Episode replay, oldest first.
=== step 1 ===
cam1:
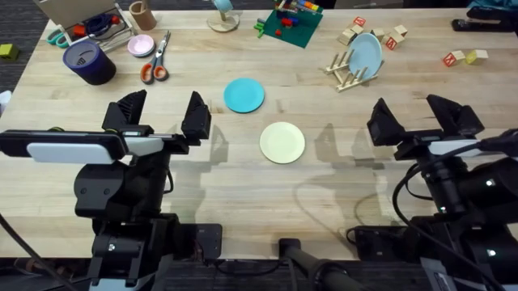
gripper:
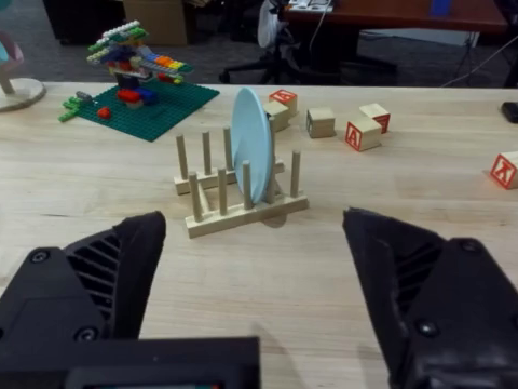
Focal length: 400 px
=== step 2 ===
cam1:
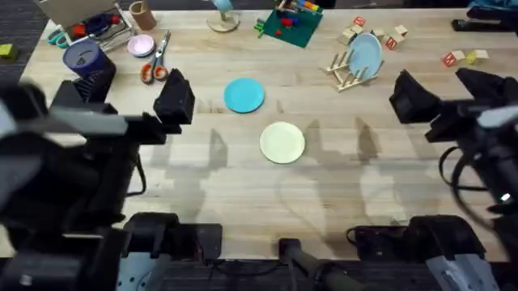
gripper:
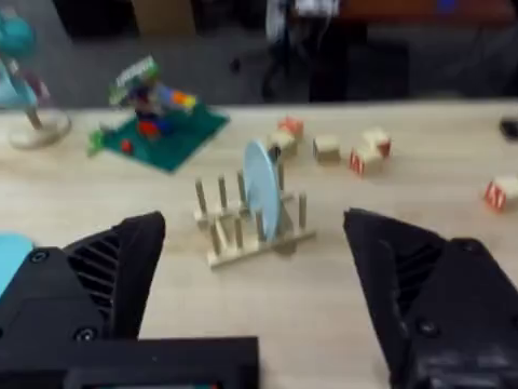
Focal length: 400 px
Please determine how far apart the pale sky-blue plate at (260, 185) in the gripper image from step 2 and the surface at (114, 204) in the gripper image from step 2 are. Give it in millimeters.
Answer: 222 mm.
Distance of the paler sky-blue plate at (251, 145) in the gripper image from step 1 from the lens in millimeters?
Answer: 375 mm.
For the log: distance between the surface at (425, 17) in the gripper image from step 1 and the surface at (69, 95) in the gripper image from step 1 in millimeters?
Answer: 1109 mm.
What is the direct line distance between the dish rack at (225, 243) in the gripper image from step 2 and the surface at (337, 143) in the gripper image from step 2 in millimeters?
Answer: 214 mm.
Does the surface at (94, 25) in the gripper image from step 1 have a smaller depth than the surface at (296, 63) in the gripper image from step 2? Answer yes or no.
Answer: No.
